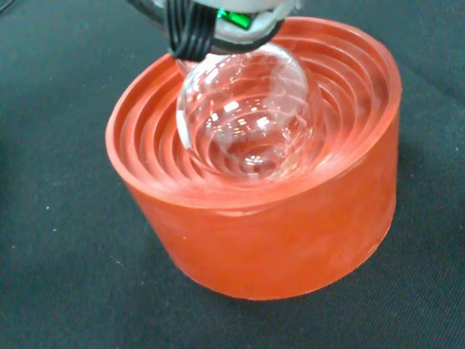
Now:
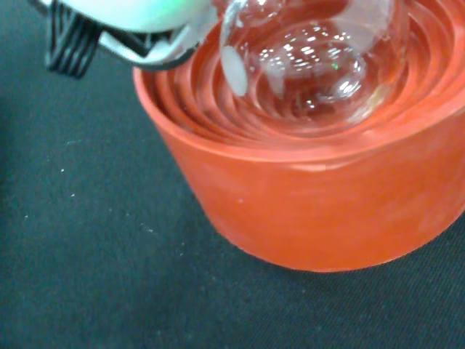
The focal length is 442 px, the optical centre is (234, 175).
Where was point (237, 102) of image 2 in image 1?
[191, 157]
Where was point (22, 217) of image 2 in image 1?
[10, 246]
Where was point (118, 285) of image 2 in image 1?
[87, 308]
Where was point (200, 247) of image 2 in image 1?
[158, 277]
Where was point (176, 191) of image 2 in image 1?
[144, 228]
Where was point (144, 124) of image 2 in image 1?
hidden
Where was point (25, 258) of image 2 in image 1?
[9, 283]
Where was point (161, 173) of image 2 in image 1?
[132, 212]
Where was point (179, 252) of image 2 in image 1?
[141, 281]
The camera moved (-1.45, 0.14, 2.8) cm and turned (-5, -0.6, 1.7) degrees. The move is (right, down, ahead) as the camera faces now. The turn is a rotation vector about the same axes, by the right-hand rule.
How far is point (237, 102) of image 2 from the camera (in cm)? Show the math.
Same point in image 1: (191, 157)
Lens distortion: small
Corrected for the turn = (191, 157) rotated by (5, 0.6, -1.7) degrees = (194, 119)
Parallax in x = 194 − 237 = -43 px
Pixels from centre = 194 − 234 = -40 px
Depth = (focal length × move right − pixels from centre × move ahead) ÷ parallax = (442 × (-1.45) − (-40) × 2.8) ÷ (-43) = (-640.9 − (-112)) ÷ (-43) = -528.9 ÷ (-43) = 12.3 cm
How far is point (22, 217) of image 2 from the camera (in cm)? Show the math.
Same point in image 1: (10, 246)
Lens distortion: small
Corrected for the turn = (10, 246) rotated by (5, 0.6, -1.7) degrees = (20, 213)
Parallax in y = 213 − 217 = -4 px, too small to triangulate
Estimated depth ≈ 16.7 cm
